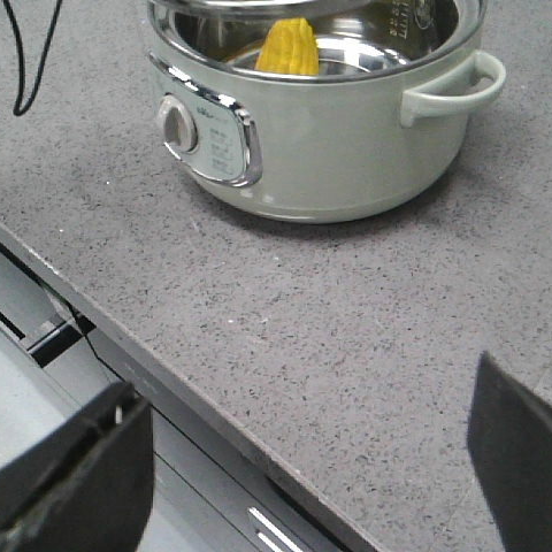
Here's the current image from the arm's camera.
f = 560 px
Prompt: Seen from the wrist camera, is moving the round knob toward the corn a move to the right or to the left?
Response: right

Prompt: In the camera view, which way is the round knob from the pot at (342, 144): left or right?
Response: left

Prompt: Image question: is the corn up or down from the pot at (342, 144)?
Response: up

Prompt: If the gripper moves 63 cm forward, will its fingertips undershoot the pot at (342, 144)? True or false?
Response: false

